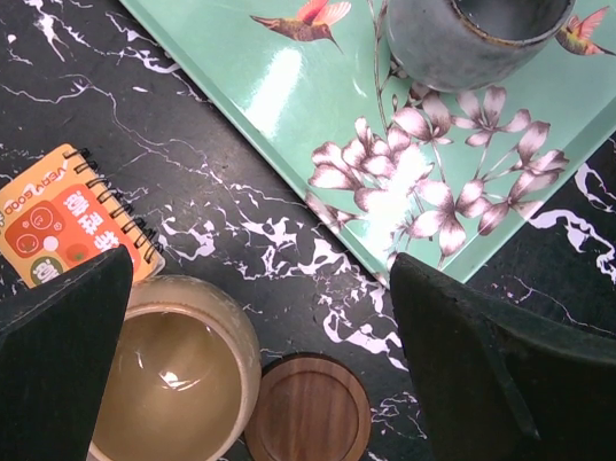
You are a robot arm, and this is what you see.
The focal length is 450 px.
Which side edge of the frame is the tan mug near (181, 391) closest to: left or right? left
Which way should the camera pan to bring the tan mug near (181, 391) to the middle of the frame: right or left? left
